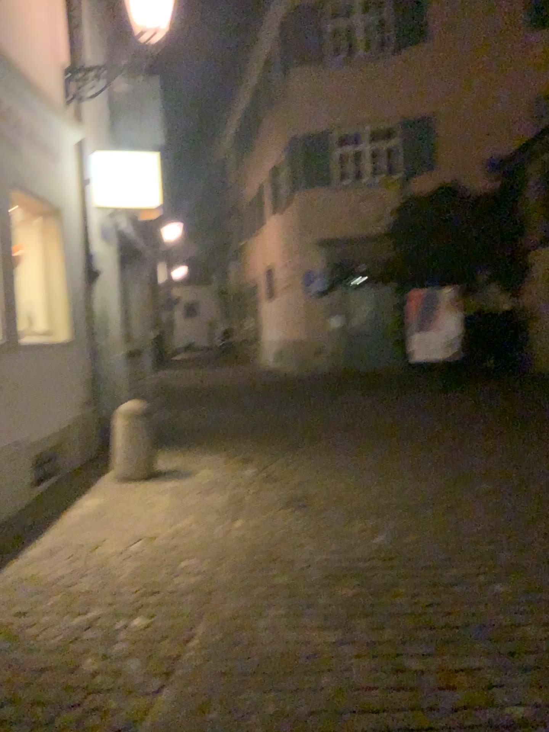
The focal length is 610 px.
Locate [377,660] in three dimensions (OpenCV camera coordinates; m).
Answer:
(0.44, 1.28, 2.59)

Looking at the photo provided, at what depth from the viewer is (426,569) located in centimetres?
353

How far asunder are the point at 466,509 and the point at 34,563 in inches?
121

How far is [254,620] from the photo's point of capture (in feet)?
9.63

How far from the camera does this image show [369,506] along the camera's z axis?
15.5 ft

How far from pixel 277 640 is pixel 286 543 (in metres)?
1.21

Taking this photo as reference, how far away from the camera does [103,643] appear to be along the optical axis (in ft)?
8.99

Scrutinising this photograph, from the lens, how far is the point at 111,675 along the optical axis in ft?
8.20

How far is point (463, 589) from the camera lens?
3.27 meters

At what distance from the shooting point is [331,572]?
137 inches

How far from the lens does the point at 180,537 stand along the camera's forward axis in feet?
13.4

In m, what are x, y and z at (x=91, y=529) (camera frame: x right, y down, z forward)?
(-1.28, 1.21, 4.30)

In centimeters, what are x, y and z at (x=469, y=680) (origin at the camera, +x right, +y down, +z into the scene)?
(78, 129, 244)

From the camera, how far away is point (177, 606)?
3.09 metres
